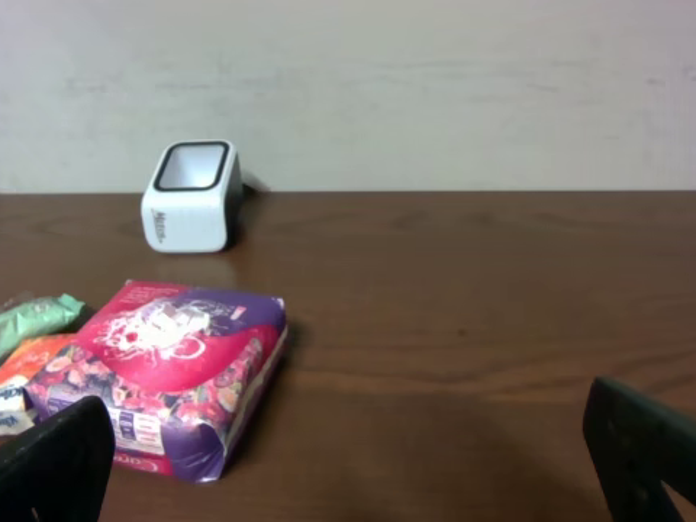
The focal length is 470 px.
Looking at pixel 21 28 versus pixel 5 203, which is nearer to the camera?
pixel 21 28

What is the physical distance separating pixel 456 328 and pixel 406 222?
18.3 centimetres

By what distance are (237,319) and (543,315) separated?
0.238 meters

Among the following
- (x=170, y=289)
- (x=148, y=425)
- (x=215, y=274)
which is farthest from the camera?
(x=215, y=274)

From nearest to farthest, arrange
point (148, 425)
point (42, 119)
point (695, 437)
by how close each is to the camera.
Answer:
point (695, 437), point (148, 425), point (42, 119)

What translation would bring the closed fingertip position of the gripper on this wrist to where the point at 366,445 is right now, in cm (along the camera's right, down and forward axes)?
(1.3, 7.6, 18.5)

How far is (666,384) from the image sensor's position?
1.015ft

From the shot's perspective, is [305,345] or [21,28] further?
[21,28]

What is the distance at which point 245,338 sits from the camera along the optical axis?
287 mm

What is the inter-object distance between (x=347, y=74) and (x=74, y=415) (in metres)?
0.506

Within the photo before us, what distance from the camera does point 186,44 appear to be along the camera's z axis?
525 millimetres

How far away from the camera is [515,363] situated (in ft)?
1.089

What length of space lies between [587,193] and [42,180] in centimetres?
71.0

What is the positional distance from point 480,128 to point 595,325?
275mm

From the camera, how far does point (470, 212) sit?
53.6 cm

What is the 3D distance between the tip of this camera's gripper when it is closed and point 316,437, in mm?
207

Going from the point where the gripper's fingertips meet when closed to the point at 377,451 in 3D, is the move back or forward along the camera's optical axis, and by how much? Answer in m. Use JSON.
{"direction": "forward", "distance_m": 0.182}

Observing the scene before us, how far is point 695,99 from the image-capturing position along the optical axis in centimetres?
51.1

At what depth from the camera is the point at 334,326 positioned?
14.79 inches

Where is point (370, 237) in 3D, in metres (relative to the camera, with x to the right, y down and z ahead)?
(0.023, -0.025, 0.500)

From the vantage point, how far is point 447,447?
0.277 meters

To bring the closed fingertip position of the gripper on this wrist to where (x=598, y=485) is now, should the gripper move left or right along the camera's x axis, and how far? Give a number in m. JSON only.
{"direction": "right", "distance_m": 0.136}

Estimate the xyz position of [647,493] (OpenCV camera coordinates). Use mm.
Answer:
(52, 40, 82)

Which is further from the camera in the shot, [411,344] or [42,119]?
[42,119]

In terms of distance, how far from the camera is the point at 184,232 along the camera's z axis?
47.0cm

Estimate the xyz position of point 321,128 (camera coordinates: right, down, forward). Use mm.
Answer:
(-32, -159, 562)

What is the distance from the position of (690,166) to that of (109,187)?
2.378ft
